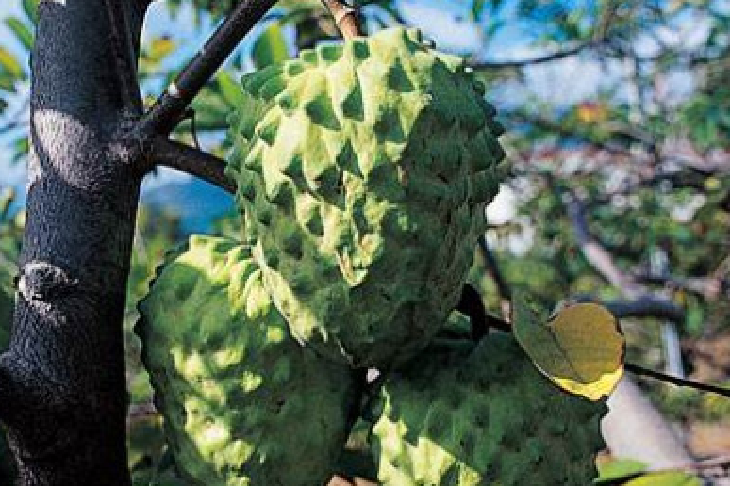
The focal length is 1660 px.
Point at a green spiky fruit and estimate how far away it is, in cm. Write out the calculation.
Pixel: (365, 191)
Edge pixels: (361, 364), (372, 36)
Apparent span = sqrt((372 - 361)**2 + (364 - 36)**2) = 328 px
True span ~ 12.1 cm
Depth = focal length * true span / apparent span = 1660 * 12.1 / 328 = 61.2 cm
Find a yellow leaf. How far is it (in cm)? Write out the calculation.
Pixel: (574, 347)
Edge pixels: (512, 313), (621, 373)
Apparent span = sqrt((621 - 512)**2 + (373 - 313)**2) = 124 px
True span ~ 4.7 cm
Depth = focal length * true span / apparent span = 1660 * 4.7 / 124 = 62.9 cm
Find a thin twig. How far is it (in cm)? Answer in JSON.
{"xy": [653, 373], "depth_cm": 64.3}
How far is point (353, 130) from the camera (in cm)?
60.6
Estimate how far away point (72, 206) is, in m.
0.624
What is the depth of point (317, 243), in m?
0.614
